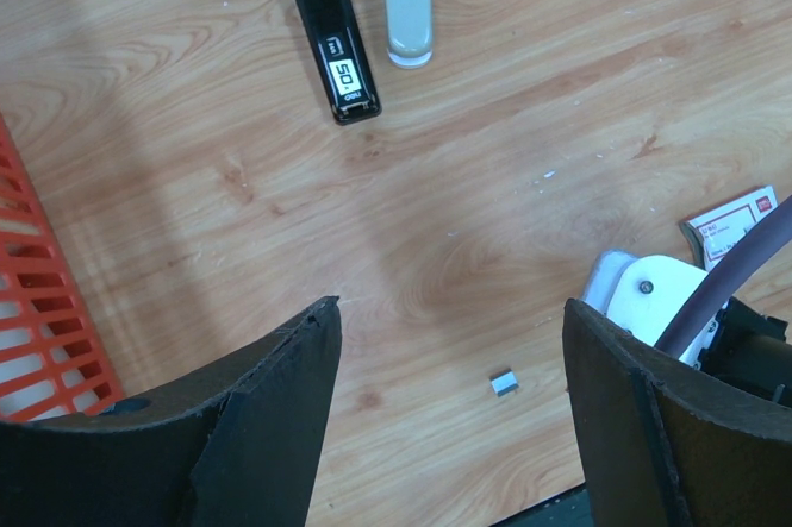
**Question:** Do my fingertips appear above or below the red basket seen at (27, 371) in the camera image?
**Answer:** above

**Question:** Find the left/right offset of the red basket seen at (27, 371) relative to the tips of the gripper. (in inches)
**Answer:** 8.3 in left

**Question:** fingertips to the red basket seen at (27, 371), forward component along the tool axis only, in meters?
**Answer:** approx. 0.029 m

